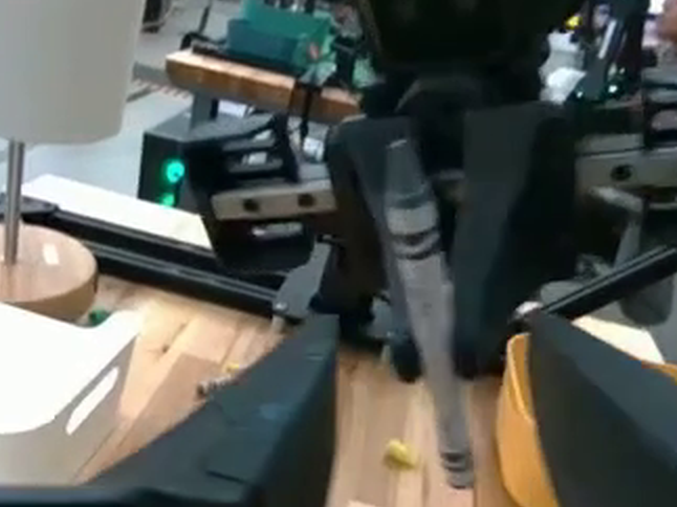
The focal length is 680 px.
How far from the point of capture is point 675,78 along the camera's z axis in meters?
0.191

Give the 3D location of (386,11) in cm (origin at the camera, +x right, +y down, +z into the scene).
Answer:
(1.6, -7.7, 21.1)

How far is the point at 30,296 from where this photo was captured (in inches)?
22.25

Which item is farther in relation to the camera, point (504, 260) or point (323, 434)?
point (504, 260)

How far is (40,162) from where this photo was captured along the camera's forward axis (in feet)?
10.034

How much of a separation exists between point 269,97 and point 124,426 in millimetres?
1265

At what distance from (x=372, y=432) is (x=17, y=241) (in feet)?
1.130

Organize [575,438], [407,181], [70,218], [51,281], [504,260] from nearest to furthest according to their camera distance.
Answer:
[575,438] < [407,181] < [504,260] < [51,281] < [70,218]

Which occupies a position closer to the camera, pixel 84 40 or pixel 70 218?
pixel 84 40

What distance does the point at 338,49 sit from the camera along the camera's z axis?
5.811 ft

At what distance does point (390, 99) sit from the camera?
0.744ft

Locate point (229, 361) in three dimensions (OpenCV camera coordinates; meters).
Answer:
(-0.092, 0.092, 0.594)

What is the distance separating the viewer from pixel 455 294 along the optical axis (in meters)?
0.159

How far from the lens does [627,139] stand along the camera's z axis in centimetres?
20.4

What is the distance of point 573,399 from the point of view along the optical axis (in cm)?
8.5

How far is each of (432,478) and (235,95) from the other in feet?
4.362

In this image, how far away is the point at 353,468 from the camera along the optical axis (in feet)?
1.655

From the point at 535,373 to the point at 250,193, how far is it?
0.157 meters

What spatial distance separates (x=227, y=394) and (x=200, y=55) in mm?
1813

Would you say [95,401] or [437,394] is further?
[95,401]

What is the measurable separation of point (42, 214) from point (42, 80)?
0.283 m

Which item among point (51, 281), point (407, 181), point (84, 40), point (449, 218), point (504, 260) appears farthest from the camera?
point (51, 281)

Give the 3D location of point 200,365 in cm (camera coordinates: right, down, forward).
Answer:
(-11.5, 9.4, 58.3)
